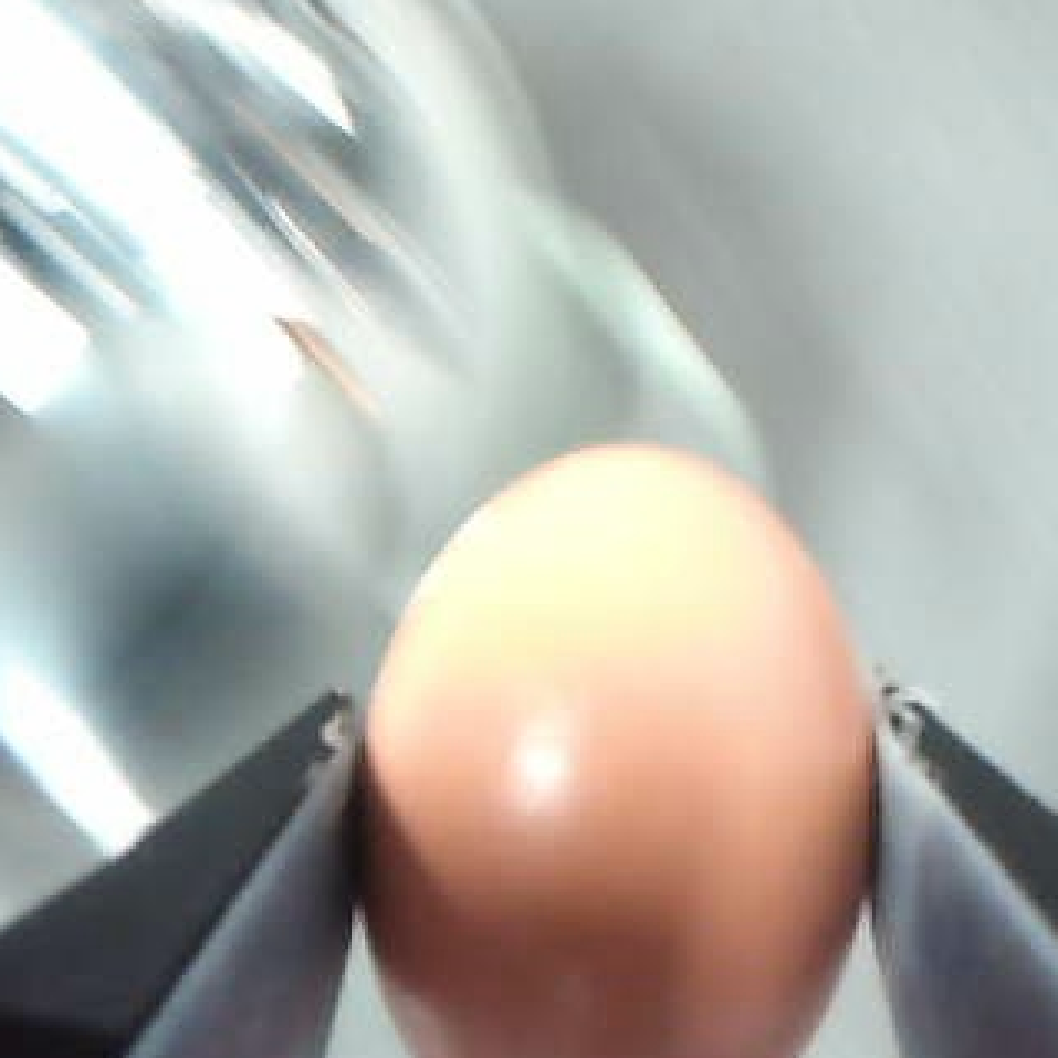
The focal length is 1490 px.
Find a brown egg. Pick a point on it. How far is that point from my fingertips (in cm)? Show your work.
Where the fingertips would meet: at (632, 727), depth ≈ 13.4 cm
Brown egg: at (618, 744), depth ≈ 10.5 cm
Ahead = object depth - fingertip depth = 10.5 - 13.4 = -2.9 cm
Right of the fingertips ≈ -0.1 cm
Down from the fingertips ≈ -0.4 cm
Total distance = √(ahead² + right² + down²) = √((-2.9)² + (-0.1)² + (-0.4)²) = 2.9 cm
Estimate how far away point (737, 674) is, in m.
0.11
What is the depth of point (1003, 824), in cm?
10.5
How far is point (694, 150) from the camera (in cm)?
40.9
